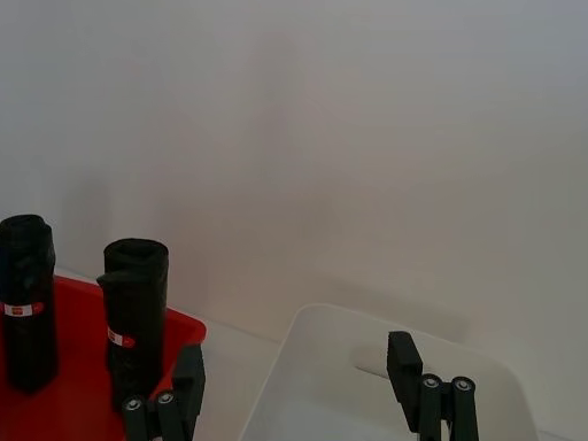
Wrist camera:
> So how far is the surface at 283,334 from the surface at 210,12? Round it.
about 35 centimeters
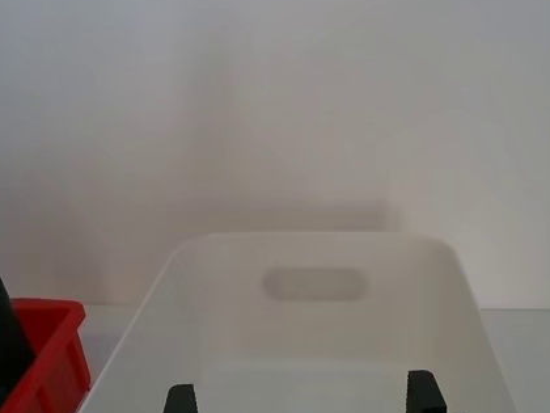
> So how far is the surface at 330,299 from the surface at 186,36? Round it.
about 22 centimeters
